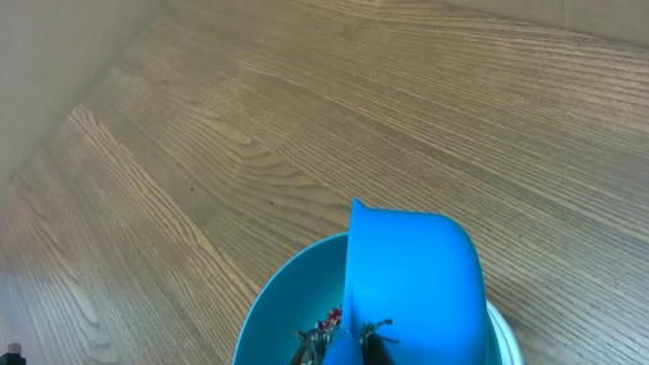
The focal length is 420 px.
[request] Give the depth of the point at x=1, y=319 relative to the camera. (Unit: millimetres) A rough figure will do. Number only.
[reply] 615
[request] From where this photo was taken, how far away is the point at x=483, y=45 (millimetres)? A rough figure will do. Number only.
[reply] 423
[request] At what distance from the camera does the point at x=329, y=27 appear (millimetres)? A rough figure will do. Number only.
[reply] 563
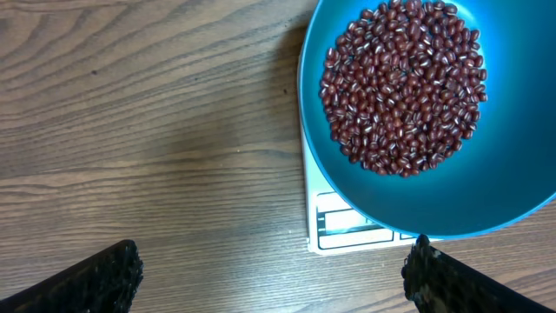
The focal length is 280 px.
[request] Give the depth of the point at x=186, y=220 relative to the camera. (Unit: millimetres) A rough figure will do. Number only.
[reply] 251
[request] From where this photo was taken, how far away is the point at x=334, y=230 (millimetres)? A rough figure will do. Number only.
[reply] 244
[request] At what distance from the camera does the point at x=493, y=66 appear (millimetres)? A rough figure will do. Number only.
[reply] 198
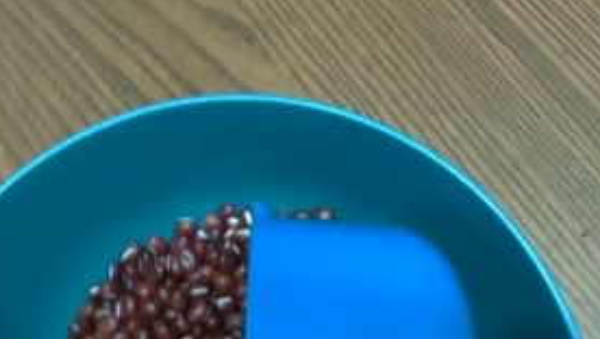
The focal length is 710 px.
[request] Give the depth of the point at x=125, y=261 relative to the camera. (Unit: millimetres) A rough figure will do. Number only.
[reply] 219
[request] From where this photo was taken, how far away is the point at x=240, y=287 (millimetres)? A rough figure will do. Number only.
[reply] 211
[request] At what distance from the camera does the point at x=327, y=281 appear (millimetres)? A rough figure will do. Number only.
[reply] 118
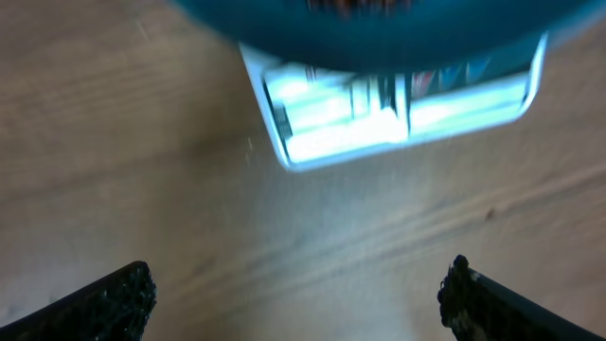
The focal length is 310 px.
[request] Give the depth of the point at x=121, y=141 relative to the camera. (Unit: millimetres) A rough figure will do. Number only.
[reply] 196
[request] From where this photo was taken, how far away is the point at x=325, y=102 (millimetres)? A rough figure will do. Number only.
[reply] 169
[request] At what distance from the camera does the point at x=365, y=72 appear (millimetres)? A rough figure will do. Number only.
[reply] 85
